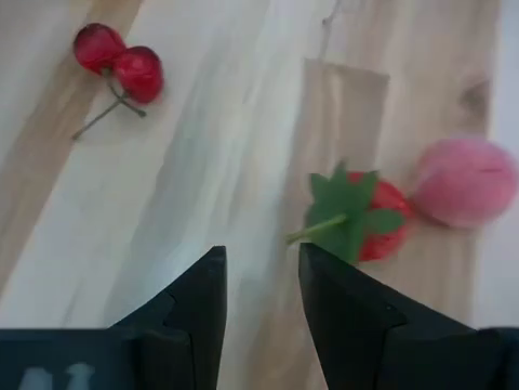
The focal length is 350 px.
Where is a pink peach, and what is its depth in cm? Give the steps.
Pixel: (465, 181)
Edges: (454, 227), (480, 136)
Size in pixels = √((480 − 454)² + (227 − 136)²) = 95 px
Actual size ≈ 3.7 cm
Distance from the camera = focal length × actual size ÷ size in pixels = 350 × 3.7 ÷ 95 = 13.6 cm
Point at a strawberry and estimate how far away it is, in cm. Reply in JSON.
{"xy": [367, 217], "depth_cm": 12.1}
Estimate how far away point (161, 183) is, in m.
0.16
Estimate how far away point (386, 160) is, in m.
0.15
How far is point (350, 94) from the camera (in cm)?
16.2
